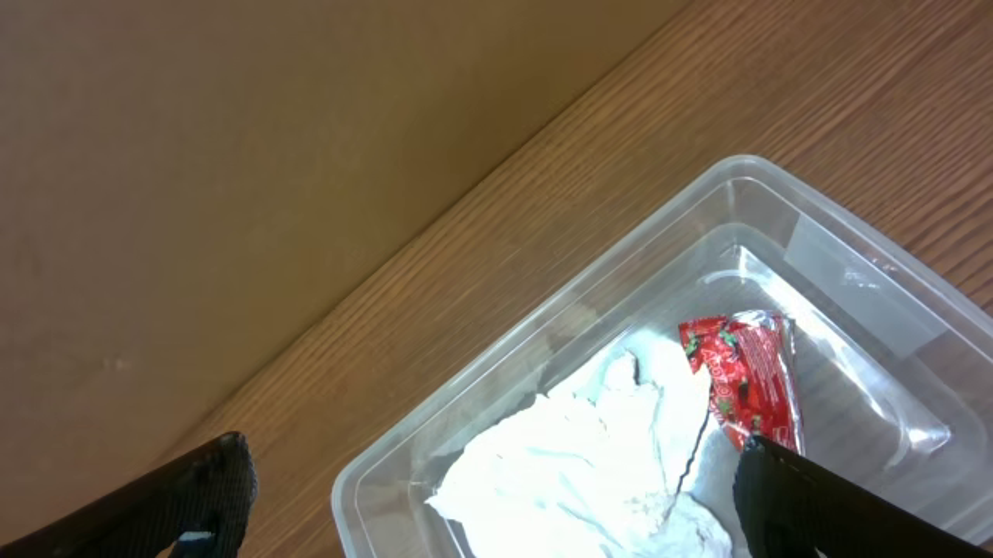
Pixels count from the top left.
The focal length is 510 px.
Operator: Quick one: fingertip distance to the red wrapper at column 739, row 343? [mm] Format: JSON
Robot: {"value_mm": 264}
